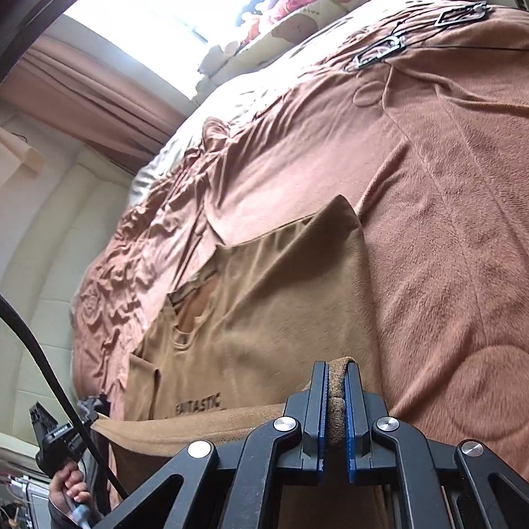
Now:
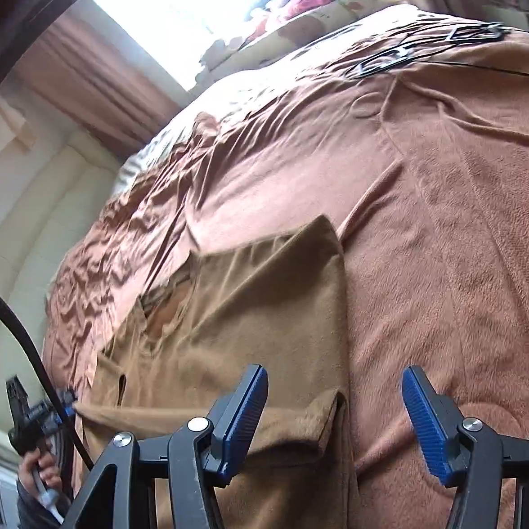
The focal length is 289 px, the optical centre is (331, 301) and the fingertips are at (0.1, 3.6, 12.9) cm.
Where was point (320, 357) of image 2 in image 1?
[349, 319]
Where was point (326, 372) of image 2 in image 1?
[357, 331]
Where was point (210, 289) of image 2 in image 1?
[239, 277]
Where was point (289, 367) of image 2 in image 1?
[322, 332]
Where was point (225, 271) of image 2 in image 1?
[252, 258]
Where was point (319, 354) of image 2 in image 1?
[349, 316]
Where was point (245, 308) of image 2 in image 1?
[274, 288]
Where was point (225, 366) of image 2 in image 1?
[260, 342]
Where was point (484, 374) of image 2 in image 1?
[499, 318]
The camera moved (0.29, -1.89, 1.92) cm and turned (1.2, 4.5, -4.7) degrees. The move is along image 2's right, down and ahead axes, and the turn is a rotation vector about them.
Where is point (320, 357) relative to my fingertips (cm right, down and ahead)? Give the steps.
Match in image 1: (349, 319)
Lens distortion: small
With the camera's turn undone = (349, 319) rotated by (-1.2, -4.5, 4.7) degrees = (325, 326)
Disparity in y = 326 - 357 = -31 px
Pixels from centre = 326 - 301 = 25 px
Depth = (focal length · move down - pixels from centre · move ahead) / disparity = (289 · (-1.89) - 25 · 1.92) / (-31) = (-546.21 - 48) / (-31) = -594.21 / (-31) = 19.2 cm
Right of the camera = (x - centre x) · depth / focal length = (320 - 331) · 19.2 / 289 = -0.7 cm
Down from the camera = (y - centre y) · depth / focal length = (357 - 301) · 19.2 / 289 = 3.7 cm
From the fingertips = (right, down, depth) - fingertips = (-0.7, 3.7, 19.2) - (0.1, 3.6, 12.9) = (-0.8, 0.1, 6.3) cm
Between the fingers? no
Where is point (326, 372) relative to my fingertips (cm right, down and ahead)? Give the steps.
Match in image 1: (357, 331)
Lens distortion: small
With the camera's turn undone = (357, 331) rotated by (-1.2, -4.5, 4.7) degrees = (332, 338)
Disparity in y = 338 - 372 = -34 px
Pixels from centre = 338 - 301 = 37 px
Depth = (focal length · move down - pixels from centre · move ahead) / disparity = (289 · (-1.89) - 37 · 1.92) / (-34) = (-546.21 - 71.04) / (-34) = -617.25 / (-34) = 18.2 cm
Right of the camera ≈ -0.3 cm
Down from the camera ≈ 4.6 cm
From the fingertips = (right, down, depth) - fingertips = (-0.3, 4.6, 18.2) - (0.1, 3.6, 12.9) = (-0.4, 1.0, 5.3) cm
Between the fingers? no
